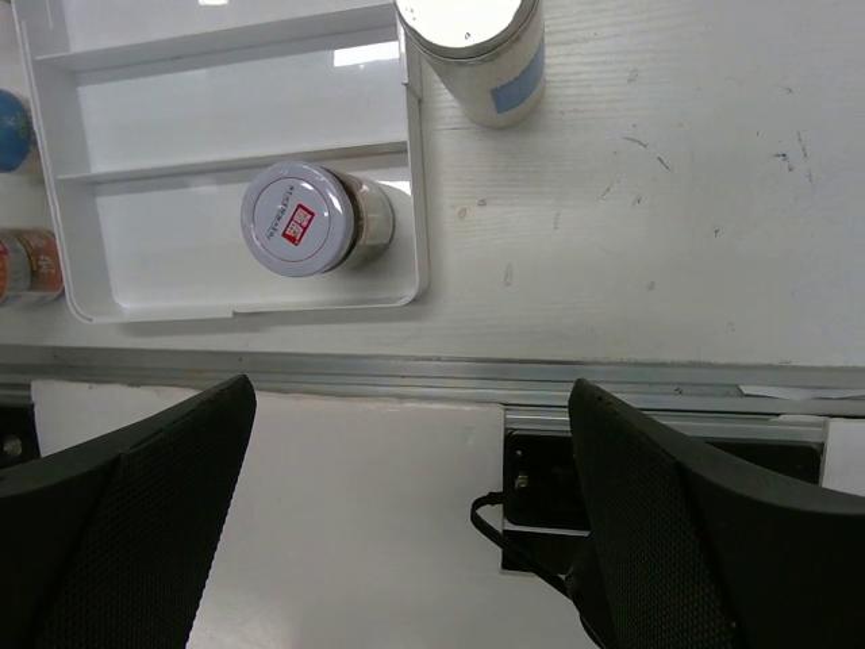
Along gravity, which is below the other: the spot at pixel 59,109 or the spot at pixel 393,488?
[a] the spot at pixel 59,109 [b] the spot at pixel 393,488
[b]
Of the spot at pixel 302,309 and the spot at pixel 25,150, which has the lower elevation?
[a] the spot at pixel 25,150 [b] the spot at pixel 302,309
[b]
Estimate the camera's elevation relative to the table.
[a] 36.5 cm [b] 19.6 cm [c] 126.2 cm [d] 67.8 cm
[a]
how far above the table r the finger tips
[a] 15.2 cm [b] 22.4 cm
[b]
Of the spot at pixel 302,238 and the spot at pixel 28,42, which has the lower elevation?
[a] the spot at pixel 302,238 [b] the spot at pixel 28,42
[b]
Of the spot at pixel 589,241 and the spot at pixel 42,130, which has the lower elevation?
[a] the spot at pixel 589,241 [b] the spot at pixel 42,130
[a]
